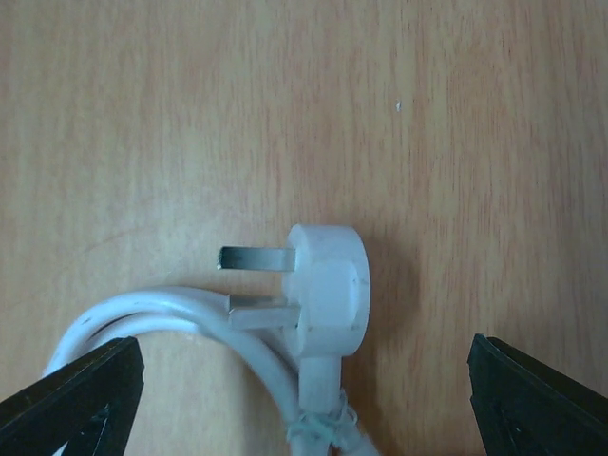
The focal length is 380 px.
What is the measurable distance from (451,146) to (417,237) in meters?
0.032

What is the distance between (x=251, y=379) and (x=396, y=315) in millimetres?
53

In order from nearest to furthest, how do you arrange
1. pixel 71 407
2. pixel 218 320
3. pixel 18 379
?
pixel 71 407 < pixel 218 320 < pixel 18 379

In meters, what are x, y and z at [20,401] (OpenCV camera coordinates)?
(-0.047, 0.029, 0.062)

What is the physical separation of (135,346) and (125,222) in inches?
2.26

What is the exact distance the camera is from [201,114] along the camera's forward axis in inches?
5.32

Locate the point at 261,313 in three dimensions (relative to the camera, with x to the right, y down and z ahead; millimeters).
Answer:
(-10, 23, 98)

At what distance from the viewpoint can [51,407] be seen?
0.206 ft

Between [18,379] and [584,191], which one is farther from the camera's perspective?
[18,379]

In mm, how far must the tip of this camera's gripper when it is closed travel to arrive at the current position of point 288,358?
18

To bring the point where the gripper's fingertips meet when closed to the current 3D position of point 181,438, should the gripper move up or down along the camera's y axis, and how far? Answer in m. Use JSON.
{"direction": "down", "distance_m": 0.039}

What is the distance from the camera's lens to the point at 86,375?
0.238 ft

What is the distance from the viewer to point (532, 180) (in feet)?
0.387

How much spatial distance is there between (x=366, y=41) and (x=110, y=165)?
103mm

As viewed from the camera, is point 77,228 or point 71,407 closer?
point 71,407

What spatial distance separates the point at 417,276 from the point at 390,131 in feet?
0.161

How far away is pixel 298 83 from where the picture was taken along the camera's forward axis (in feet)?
0.430

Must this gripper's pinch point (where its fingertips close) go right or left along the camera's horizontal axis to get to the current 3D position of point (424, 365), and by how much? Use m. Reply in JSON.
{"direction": "right", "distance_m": 0.038}

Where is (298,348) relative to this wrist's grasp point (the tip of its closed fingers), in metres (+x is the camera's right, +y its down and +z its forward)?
(-0.001, -0.002, 0.001)

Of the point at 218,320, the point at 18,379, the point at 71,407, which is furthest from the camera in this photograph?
the point at 18,379

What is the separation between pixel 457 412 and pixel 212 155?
0.117 m

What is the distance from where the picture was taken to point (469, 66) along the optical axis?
0.123 meters

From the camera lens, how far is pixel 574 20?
0.393 feet

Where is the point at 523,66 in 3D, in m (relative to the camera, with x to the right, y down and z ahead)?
(0.073, -0.052, 0.121)

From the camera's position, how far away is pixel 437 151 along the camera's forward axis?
4.83 inches

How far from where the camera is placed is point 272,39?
13.4 cm

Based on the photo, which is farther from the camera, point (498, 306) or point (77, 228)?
point (77, 228)
